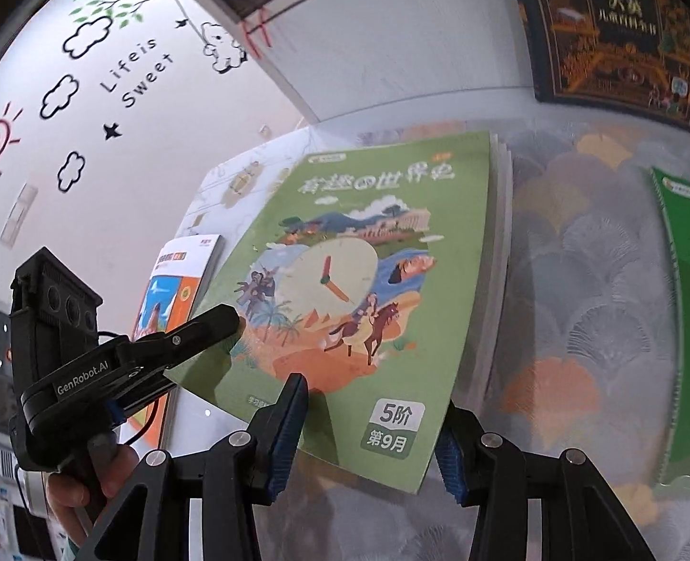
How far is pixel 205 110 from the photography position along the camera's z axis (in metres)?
1.261

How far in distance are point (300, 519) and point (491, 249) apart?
20.8cm

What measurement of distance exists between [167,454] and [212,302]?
0.130 metres

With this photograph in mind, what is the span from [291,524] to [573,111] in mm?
417

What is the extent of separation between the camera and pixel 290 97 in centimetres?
33.2

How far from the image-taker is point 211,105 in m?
1.287

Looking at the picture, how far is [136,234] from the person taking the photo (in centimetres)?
104.8

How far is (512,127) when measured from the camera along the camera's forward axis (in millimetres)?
205

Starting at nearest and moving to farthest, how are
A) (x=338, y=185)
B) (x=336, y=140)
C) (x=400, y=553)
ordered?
(x=400, y=553)
(x=338, y=185)
(x=336, y=140)

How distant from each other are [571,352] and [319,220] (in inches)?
6.78

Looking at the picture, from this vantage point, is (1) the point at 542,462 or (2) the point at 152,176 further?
(2) the point at 152,176

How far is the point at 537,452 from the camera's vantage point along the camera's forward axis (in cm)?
10.5

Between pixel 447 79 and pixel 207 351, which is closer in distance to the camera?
pixel 207 351

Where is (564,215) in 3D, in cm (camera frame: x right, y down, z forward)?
(14.3, -4.7, 15.1)

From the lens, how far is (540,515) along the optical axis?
0.087 metres

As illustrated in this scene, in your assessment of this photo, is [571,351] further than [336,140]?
No

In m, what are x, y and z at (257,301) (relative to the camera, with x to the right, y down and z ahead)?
(-0.052, 0.012, 0.169)

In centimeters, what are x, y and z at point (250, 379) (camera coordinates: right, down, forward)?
(-4.8, 4.9, 13.7)

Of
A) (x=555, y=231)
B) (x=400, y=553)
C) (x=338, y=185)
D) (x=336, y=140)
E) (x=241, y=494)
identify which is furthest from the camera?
(x=336, y=140)

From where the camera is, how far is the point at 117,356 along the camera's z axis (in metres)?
0.097

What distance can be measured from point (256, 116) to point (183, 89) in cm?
51.6

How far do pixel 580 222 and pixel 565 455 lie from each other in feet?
0.506

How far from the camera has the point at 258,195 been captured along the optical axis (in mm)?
352
